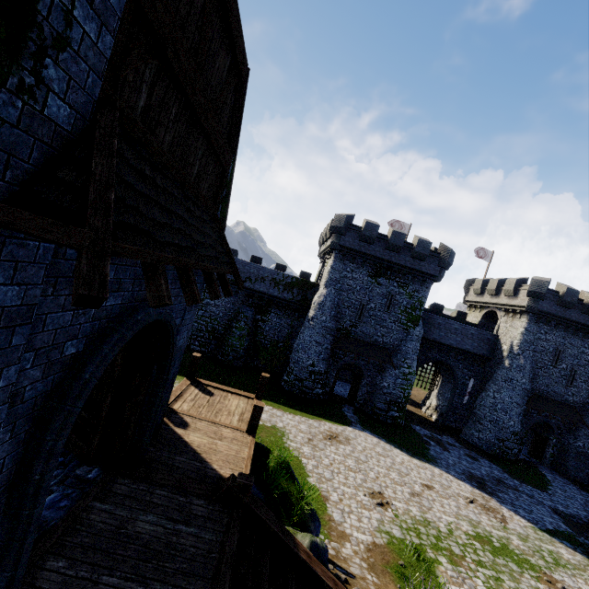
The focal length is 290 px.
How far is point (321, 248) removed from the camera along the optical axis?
36.0m

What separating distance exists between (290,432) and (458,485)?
1138 centimetres

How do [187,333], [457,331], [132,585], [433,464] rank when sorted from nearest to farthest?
[132,585] → [187,333] → [433,464] → [457,331]

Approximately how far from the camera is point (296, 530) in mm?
8008

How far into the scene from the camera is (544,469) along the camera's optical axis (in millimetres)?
27828

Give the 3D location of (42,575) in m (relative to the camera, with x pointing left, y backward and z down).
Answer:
(3.54, -4.14, 3.96)

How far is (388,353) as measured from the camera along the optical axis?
27.6m

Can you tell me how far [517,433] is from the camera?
28.0 m

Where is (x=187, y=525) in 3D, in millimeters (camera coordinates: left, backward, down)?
(2035, -5590, 4393)

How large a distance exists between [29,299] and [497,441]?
35890 millimetres

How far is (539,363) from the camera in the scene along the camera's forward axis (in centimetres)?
2870

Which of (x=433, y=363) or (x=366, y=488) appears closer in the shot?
(x=366, y=488)

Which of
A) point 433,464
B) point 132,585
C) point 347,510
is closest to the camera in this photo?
point 132,585

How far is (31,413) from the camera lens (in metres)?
3.06

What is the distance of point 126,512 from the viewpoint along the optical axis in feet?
18.0

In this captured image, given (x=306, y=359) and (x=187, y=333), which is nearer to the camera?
(x=187, y=333)

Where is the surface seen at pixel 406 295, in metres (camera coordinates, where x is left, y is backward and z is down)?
(-10.63, -27.98, 0.13)

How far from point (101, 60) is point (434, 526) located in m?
19.5

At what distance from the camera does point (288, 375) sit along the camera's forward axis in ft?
90.8

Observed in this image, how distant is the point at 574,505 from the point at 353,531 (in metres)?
21.8

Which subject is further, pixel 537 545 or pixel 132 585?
pixel 537 545

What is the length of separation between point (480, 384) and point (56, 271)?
3799 centimetres

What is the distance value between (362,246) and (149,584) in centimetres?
2579
